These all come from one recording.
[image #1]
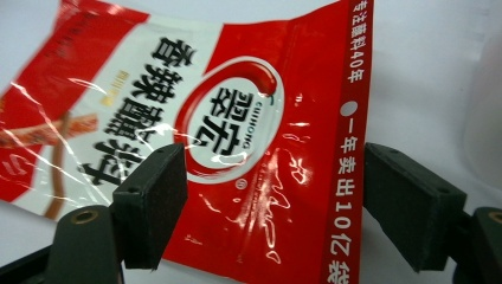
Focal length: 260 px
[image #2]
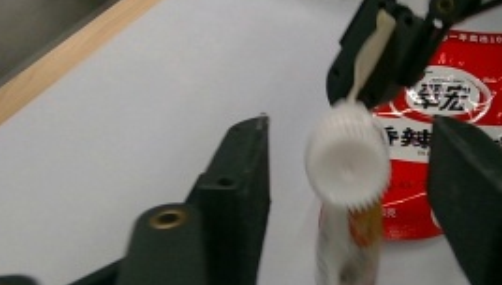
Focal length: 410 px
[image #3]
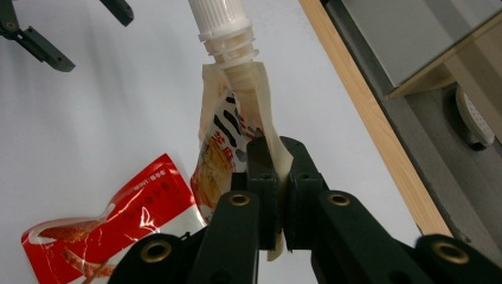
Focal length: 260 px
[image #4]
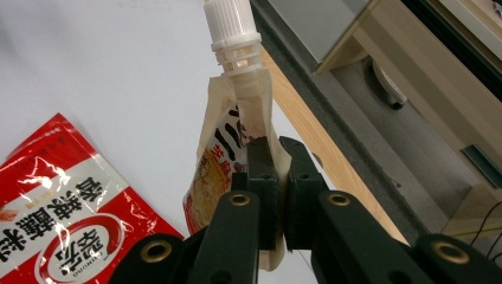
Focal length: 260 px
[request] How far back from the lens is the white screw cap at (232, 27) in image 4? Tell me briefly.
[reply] I'd estimate 8.7 centimeters.
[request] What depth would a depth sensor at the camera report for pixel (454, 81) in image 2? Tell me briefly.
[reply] Roughly 33.4 centimeters.
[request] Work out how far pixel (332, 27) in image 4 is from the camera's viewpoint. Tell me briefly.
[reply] 142.0 centimeters from the camera.
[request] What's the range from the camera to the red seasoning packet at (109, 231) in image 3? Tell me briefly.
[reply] It's about 24.0 centimeters away.
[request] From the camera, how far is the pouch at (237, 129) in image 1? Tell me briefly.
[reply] 13.8 centimeters.
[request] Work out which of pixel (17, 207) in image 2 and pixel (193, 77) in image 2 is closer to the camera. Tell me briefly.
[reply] The closer one is pixel (17, 207) in image 2.
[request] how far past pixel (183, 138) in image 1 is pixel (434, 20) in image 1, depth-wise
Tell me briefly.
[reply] It's 2.6 centimeters deeper.
